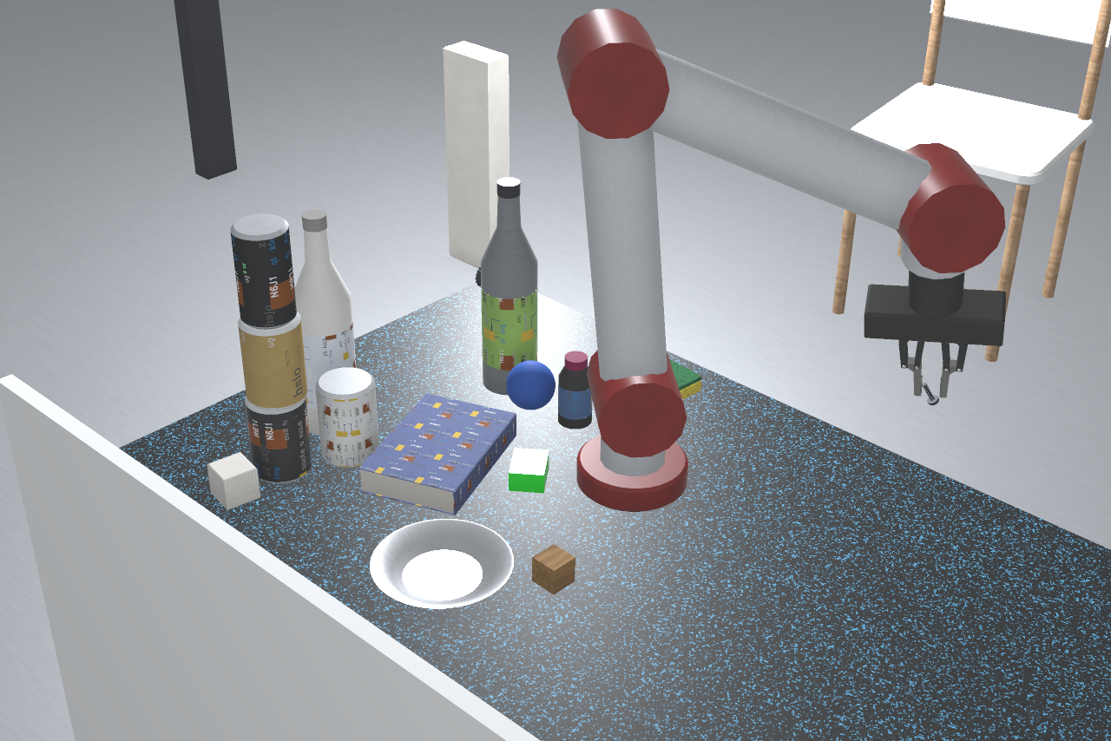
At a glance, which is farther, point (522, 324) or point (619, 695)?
point (522, 324)

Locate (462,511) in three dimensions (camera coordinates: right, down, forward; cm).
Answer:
(-11.3, 17.2, 177.7)

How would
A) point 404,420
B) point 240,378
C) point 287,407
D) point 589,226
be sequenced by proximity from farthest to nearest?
point 240,378 > point 404,420 > point 287,407 > point 589,226

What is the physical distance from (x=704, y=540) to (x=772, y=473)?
0.560ft

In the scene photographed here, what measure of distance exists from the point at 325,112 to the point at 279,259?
9.964 ft

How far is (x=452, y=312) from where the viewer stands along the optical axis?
2.21 meters

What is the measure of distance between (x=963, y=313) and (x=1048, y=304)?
78.78 inches

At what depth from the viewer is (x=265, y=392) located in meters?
1.75

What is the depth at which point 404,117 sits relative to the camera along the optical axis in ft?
14.99

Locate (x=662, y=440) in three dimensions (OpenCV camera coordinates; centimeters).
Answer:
(12.8, 8.3, 173.9)

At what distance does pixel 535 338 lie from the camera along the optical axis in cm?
198.8

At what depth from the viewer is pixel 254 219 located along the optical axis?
1685 mm

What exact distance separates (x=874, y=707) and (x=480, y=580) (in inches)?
17.94

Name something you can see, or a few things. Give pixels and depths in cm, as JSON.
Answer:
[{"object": "book", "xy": [438, 453], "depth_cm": 182.2}, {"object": "cube", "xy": [233, 481], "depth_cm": 176.0}]

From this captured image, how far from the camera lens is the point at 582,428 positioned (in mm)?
1938

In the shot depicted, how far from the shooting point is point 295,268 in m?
3.67

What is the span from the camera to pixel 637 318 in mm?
1670

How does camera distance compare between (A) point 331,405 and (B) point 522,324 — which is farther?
(B) point 522,324
